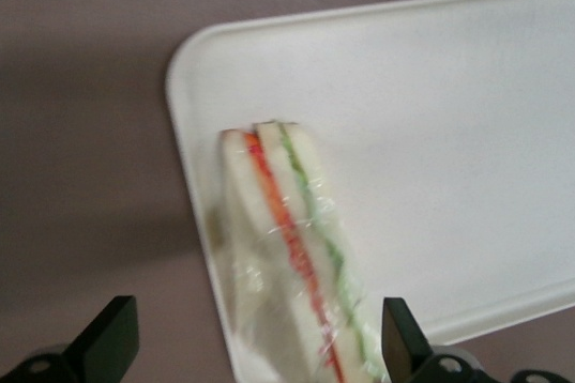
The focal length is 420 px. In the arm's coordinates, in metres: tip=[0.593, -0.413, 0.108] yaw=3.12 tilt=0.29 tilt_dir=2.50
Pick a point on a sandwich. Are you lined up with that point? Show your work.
Sandwich: at (297, 271)
Spot straight below the gripper: (236, 209)
Offset right in the picture ≈ 0.023 m
Offset up in the picture ≈ -0.013 m
Picture right, in the arm's axes = (cos(yaw), sin(yaw)) = (cos(3.12), sin(3.12)) = (-1.000, 0.022)
Picture up, in the arm's axes = (-sin(yaw), cos(yaw)) = (-0.022, -1.000)
Move = offset right × picture right + offset up × picture up = 0.023 × (-1.000, 0.022) + (-0.013) × (-0.022, -1.000) = (-0.023, 0.014) m
Target = tip + move = (0.593, -0.413) + (-0.023, 0.014) = (0.570, -0.399) m
Length of the move = √((-0.023)² + 0.014²) = 0.027 m
Lined up (within 0.02 m)? 0.027 ≥ 0.02, so no
